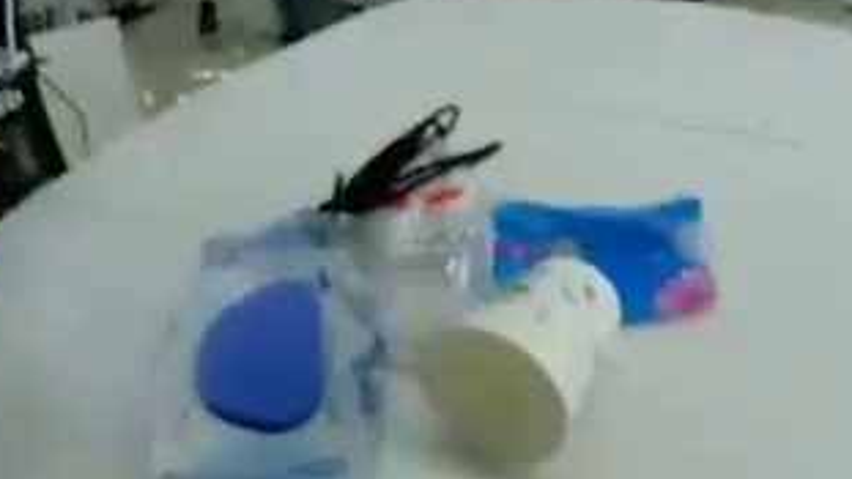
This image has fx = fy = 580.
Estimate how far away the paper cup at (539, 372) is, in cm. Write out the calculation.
Physical size ≈ 5.5 cm
Edges: (493, 301), (572, 423)
Size in pixels = sqrt((572 - 493)^2 + (423 - 301)^2) = 145 px
Distance = focal length * physical size / size in pixels = 580 * 5.5 / 145 = 22.0 cm
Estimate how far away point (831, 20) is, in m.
2.371
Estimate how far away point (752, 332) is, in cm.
29.6
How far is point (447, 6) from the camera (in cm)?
99.4
